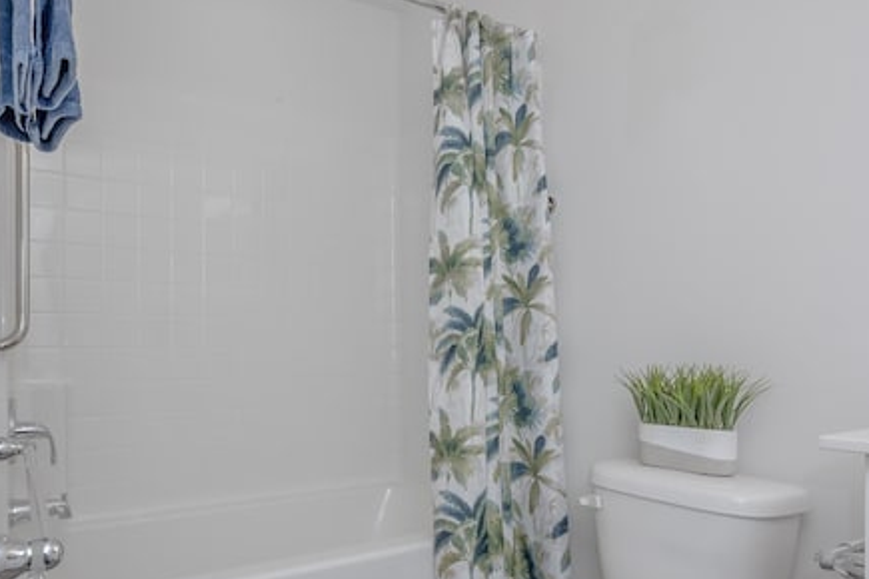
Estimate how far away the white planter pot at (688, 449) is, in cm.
146.7
